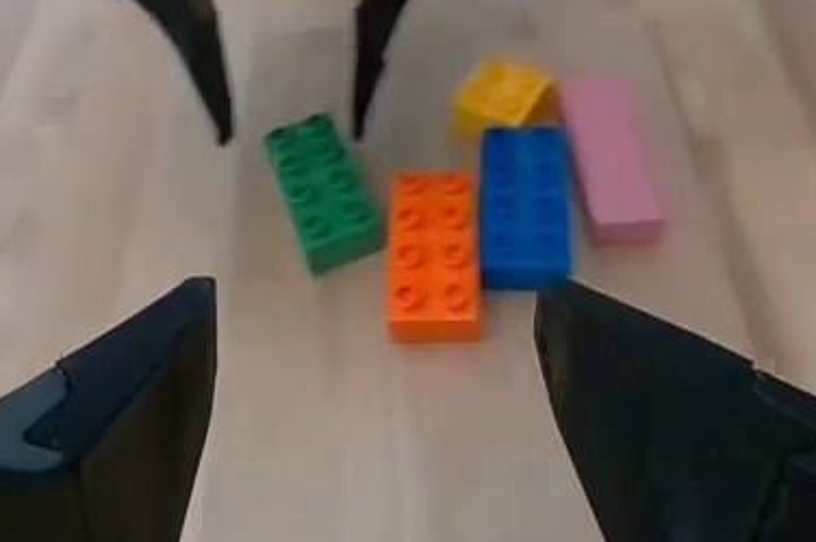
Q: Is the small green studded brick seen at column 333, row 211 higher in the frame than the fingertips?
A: Yes.
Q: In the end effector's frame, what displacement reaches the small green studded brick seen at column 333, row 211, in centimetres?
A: It's 0.2 centimetres to the left, 4.2 centimetres down and 16.0 centimetres forward in the gripper's frame.
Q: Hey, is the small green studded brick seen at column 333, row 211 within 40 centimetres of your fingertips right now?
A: yes
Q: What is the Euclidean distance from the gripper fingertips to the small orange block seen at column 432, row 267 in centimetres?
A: Around 14.6 centimetres, I'd say.
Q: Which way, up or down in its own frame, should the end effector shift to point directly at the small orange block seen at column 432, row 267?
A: For pointing at the small orange block seen at column 432, row 267, the required vertical shift in the gripper's frame is down.
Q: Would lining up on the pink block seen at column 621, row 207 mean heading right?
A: yes
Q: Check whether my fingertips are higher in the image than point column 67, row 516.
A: Yes.
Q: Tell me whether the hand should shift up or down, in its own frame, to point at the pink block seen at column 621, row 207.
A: For pointing at the pink block seen at column 621, row 207, the required vertical shift in the end effector's frame is down.
